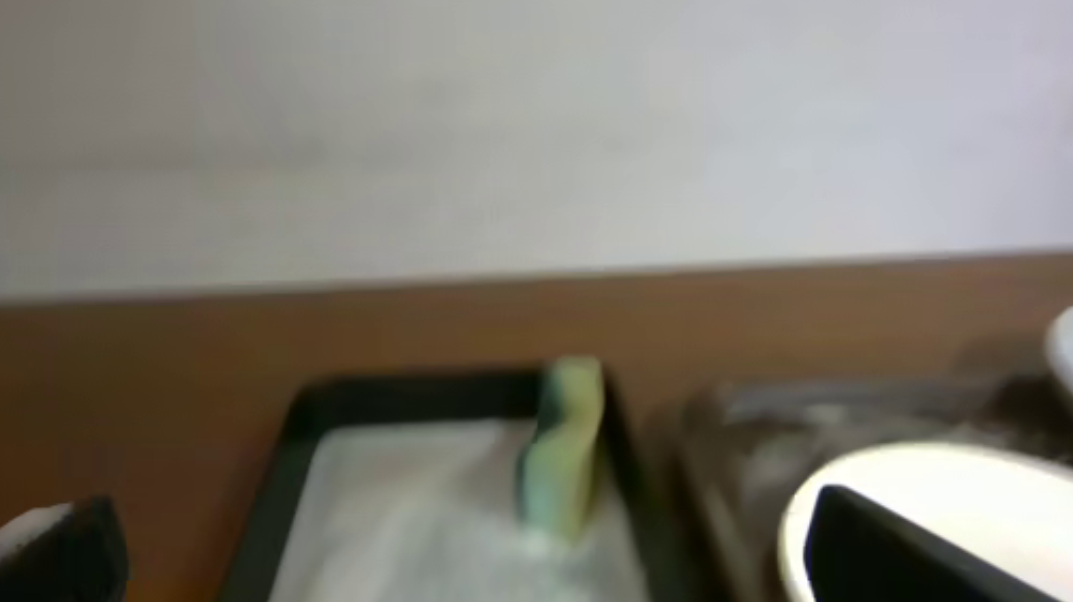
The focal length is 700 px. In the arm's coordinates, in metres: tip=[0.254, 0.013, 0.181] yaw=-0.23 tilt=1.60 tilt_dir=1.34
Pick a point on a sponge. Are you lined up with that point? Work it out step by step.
Sponge: at (551, 465)
Where the gripper would land if lowered straight down: below the image
Gap right in the image ≈ 0.032 m
Gap up in the image ≈ 0.193 m
Image right, in the arm's axes = (cos(yaw), sin(yaw)) = (cos(-0.23), sin(-0.23)) = (0.974, -0.228)
Image up, in the arm's axes = (-sin(yaw), cos(yaw)) = (0.228, 0.974)
Move = gap right * image right + gap up * image up = 0.032 * (0.974, -0.228) + 0.193 * (0.228, 0.974) = (0.075, 0.181) m
Target = tip + move = (0.254, 0.013) + (0.075, 0.181) = (0.329, 0.194) m
Distance to move = sqrt(0.075^2 + 0.181^2) = 0.196 m
Lined up (within 0.02 m)? 0.196 >= 0.02, so no
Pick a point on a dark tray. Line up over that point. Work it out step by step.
Dark tray: at (343, 401)
Where the gripper would land if lowered straight down: below the image
Gap right in the image ≈ -0.087 m
Gap up in the image ≈ 0.289 m
Image right, in the arm's axes = (cos(yaw), sin(yaw)) = (cos(-0.23), sin(-0.23)) = (0.974, -0.228)
Image up, in the arm's axes = (-sin(yaw), cos(yaw)) = (0.228, 0.974)
Move = gap right * image right + gap up * image up = -0.087 * (0.974, -0.228) + 0.289 * (0.228, 0.974) = (-0.019, 0.301) m
Target = tip + move = (0.254, 0.013) + (-0.019, 0.301) = (0.235, 0.314) m
Distance to move = sqrt((-0.019)^2 + 0.301^2) = 0.302 m
Lined up before the move (within 0.02 m)? 0.302 >= 0.02, so no
